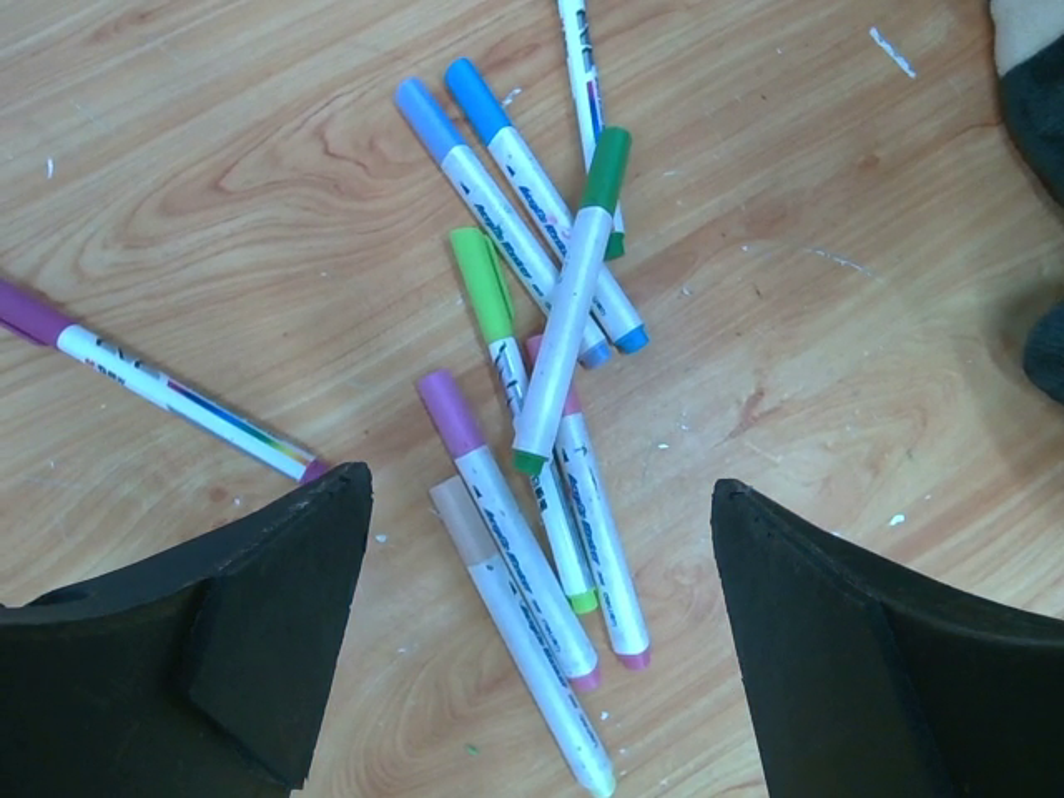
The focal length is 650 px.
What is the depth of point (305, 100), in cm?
23.6
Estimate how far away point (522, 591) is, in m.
0.227
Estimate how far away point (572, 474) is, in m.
0.228
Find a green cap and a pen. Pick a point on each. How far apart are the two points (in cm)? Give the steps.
Green cap: pixel (474, 250), depth ≈ 22.9 cm
Pen: pixel (27, 316), depth ≈ 21.3 cm
Difference across the image ≈ 15.0 cm
Depth difference = 22.9 − 21.3 = 1.6 cm
Straight-line distance = √(difference across the image² + depth difference²) = √(15.0² + 1.6²) = 15.1 cm
